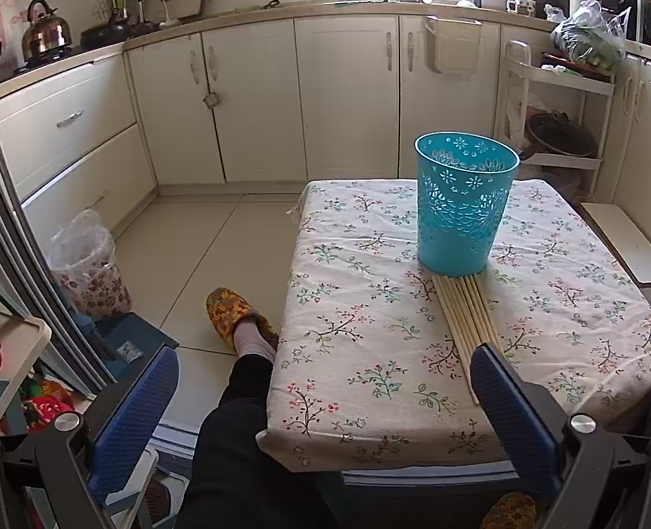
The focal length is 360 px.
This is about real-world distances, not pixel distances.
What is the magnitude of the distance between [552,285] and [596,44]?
2.862ft

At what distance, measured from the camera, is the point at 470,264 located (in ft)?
1.431

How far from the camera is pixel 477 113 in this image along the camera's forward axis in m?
1.168

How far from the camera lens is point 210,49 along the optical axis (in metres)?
1.141

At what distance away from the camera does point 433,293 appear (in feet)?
1.420

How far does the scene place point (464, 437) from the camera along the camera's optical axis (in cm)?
28.1

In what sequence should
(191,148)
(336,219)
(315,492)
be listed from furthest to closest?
1. (191,148)
2. (336,219)
3. (315,492)

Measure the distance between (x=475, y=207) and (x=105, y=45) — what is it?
164.0cm

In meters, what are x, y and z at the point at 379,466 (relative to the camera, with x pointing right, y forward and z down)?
(0.050, 0.297, 0.188)

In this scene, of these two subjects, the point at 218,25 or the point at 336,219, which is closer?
the point at 336,219

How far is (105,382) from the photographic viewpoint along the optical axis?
62.9 cm

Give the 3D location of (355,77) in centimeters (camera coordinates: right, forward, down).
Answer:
(10.8, 116.2, -66.1)

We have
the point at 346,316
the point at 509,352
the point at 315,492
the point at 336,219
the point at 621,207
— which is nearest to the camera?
the point at 315,492

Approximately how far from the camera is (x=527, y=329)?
0.369m

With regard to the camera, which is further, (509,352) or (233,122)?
(233,122)

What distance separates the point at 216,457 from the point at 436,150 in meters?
0.451

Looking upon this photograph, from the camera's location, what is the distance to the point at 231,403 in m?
0.395

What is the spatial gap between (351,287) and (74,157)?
45.18 inches

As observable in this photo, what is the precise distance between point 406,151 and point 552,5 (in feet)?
3.088

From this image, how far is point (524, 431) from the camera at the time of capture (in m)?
0.073

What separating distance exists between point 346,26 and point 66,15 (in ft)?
4.930

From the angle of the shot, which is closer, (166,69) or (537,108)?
(537,108)

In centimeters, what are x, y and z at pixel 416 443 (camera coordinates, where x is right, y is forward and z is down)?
(7.9, 28.5, 15.9)
